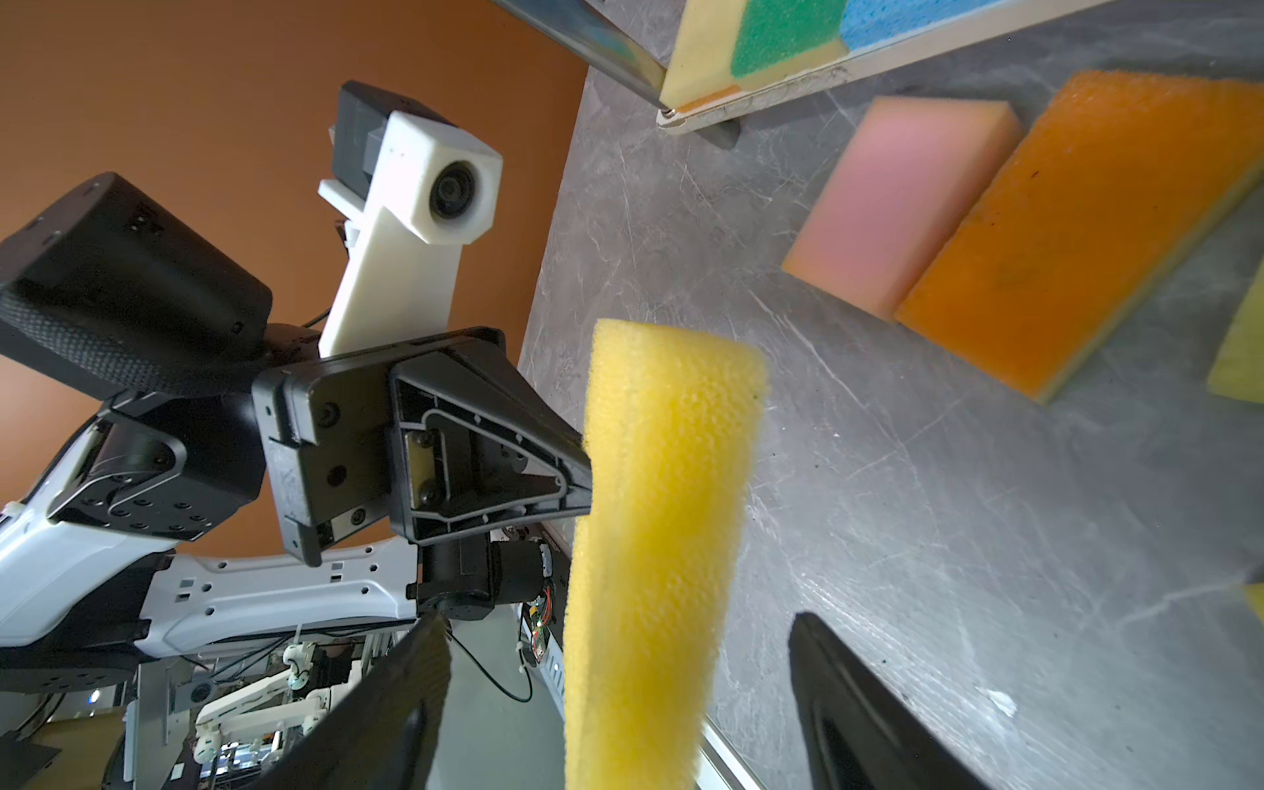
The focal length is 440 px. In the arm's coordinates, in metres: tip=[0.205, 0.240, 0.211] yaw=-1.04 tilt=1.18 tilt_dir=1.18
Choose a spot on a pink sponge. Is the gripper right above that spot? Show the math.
Pink sponge: pixel (928, 149)
Spot straight below the gripper: (971, 592)
Gap right in the image ≈ 0.039 m, after correcting for the viewing angle (in raw pixels, the point is left of the landing spot)
Gap up in the image ≈ 0.193 m
Image right, in the arm's axes = (cos(yaw), sin(yaw)) = (cos(-1.04), sin(-1.04)) = (0.506, -0.862)
Image up, in the arm's axes = (-sin(yaw), cos(yaw)) = (0.862, 0.506)
Move = gap right * image right + gap up * image up = 0.039 * (0.506, -0.862) + 0.193 * (0.862, 0.506) = (0.186, 0.064) m
New position = tip + move = (0.205, 0.240) + (0.186, 0.064) = (0.391, 0.304) m
Distance to move = sqrt(0.186^2 + 0.064^2) = 0.197 m
Lined up (within 0.02 m)? 0.197 >= 0.02, so no
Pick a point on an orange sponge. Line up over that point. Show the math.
Orange sponge: pixel (1139, 157)
Spot straight below the gripper: (971, 592)
Gap right in the image ≈ 0.096 m
Gap up in the image ≈ 0.146 m
Image right, in the arm's axes = (cos(yaw), sin(yaw)) = (cos(-1.04), sin(-1.04)) = (0.506, -0.862)
Image up, in the arm's axes = (-sin(yaw), cos(yaw)) = (0.862, 0.506)
Move = gap right * image right + gap up * image up = 0.096 * (0.506, -0.862) + 0.146 * (0.862, 0.506) = (0.174, -0.009) m
New position = tip + move = (0.205, 0.240) + (0.174, -0.009) = (0.379, 0.231) m
Distance to move = sqrt(0.174^2 + (-0.009)^2) = 0.174 m
Lined up to begin with (within 0.02 m)? 0.174 >= 0.02, so no
